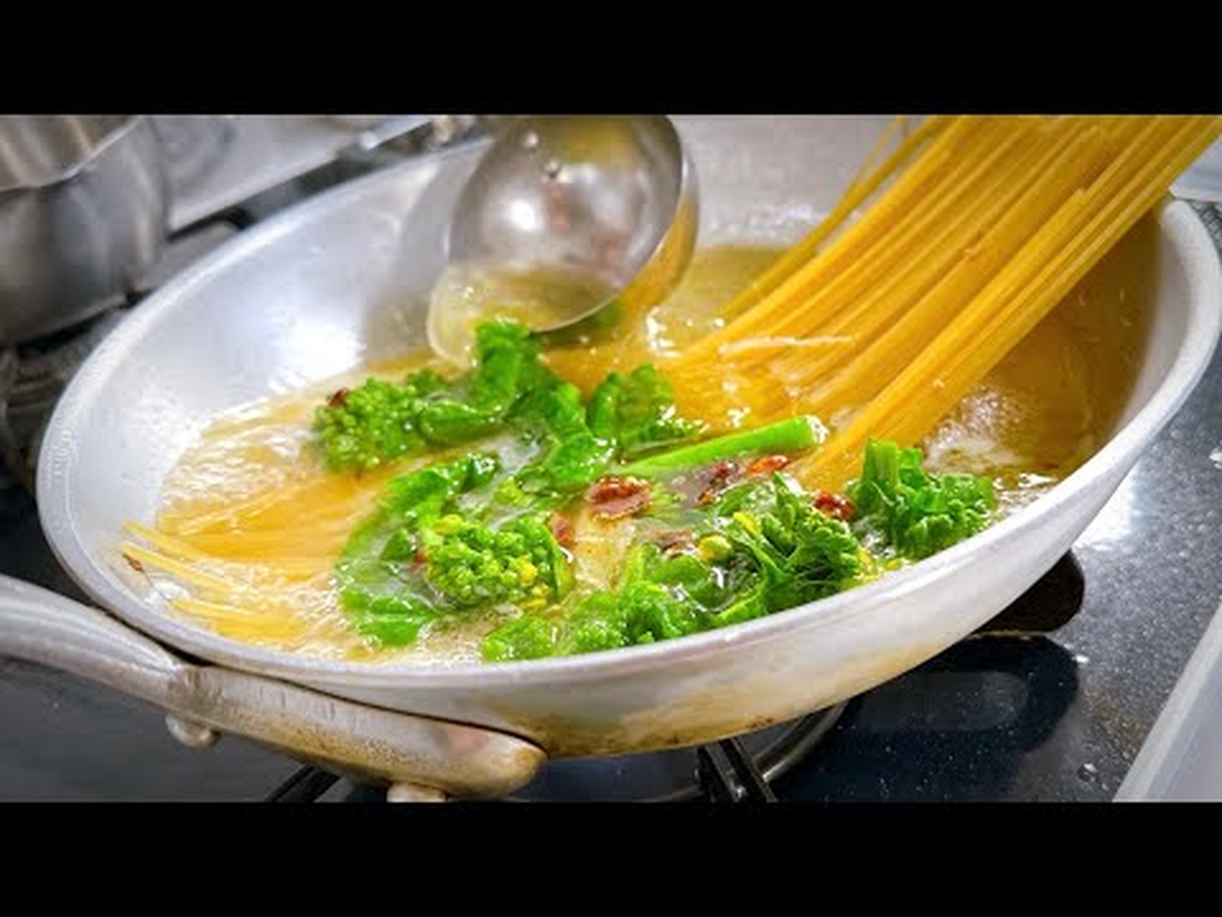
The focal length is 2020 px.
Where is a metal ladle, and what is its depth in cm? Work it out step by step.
Position in the image: (566, 225)
Edge pixels: (428, 312), (683, 151)
Size in pixels = sqrt((683 - 428)^2 + (312 - 151)^2) = 302 px
Real size ≈ 6.8 cm
Distance from the camera = focal length * real size / size in pixels = 2020 * 6.8 / 302 = 45.5 cm
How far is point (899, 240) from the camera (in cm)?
41.9
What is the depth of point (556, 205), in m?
0.458
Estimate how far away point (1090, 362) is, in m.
0.413
